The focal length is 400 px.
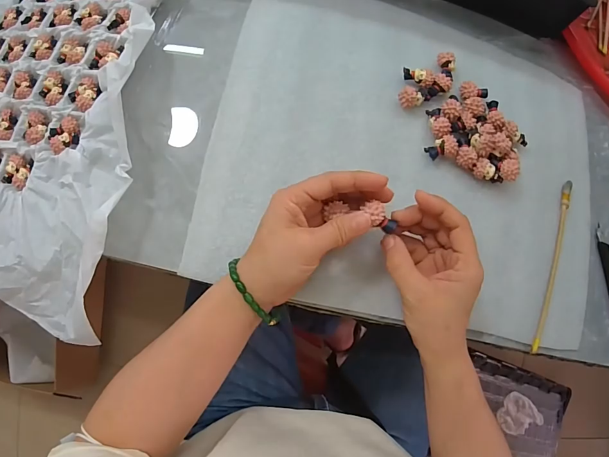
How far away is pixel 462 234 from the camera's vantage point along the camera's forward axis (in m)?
0.271

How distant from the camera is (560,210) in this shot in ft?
1.131

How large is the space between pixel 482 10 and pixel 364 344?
0.474 metres

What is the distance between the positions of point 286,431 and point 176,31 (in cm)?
40.2

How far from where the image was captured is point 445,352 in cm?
27.1

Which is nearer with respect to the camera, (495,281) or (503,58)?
(495,281)

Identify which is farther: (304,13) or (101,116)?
(304,13)

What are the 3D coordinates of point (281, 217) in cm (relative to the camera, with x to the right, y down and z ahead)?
(-1.6, -0.8, 27.6)

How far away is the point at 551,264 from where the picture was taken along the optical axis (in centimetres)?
33.3

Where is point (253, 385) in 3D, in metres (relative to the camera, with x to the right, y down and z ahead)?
(-0.062, 0.193, 0.460)

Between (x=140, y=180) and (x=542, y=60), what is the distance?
18.51 inches

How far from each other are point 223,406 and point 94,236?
27.9 centimetres

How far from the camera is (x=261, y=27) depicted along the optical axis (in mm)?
369

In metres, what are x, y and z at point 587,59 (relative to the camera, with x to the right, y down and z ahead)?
(0.355, -0.223, 0.369)

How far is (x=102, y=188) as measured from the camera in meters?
0.311

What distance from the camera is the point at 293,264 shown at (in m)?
0.267

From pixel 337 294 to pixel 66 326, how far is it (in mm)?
234

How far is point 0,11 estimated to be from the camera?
1.083 feet

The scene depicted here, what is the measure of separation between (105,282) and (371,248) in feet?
2.957

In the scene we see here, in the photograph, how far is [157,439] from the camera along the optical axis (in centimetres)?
25.7

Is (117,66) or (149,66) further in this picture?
(149,66)
